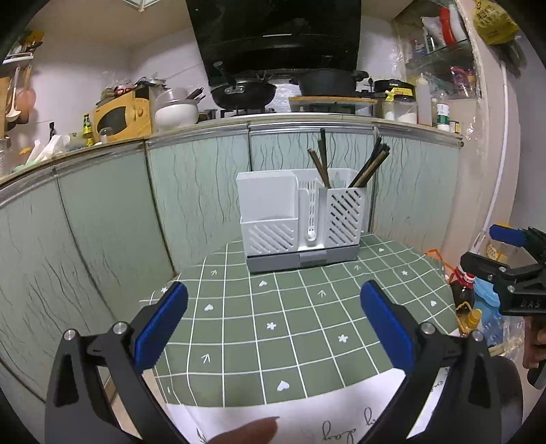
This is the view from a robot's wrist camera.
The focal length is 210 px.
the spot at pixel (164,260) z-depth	0.899 metres
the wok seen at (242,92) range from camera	0.771 metres
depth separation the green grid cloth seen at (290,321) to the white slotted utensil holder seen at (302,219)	0.086 metres
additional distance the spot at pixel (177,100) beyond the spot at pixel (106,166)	0.118 metres
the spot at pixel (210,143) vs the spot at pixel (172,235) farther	the spot at pixel (172,235)
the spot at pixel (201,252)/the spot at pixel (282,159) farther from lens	the spot at pixel (201,252)
